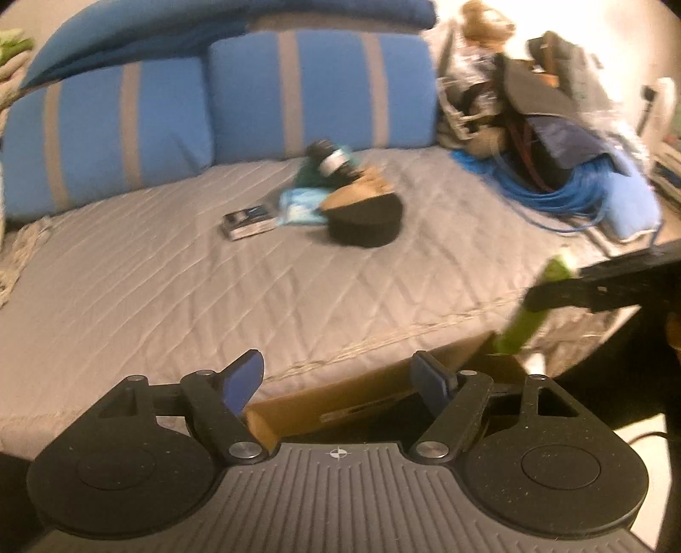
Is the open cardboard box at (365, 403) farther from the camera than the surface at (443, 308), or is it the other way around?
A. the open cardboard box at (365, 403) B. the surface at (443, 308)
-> B
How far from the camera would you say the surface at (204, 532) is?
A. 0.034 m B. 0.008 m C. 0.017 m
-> A
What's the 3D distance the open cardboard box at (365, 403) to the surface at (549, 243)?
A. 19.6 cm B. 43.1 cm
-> B
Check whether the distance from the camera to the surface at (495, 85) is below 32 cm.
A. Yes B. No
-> B
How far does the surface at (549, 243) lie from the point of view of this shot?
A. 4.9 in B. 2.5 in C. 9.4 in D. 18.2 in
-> D
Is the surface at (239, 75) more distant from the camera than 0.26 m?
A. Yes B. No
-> A
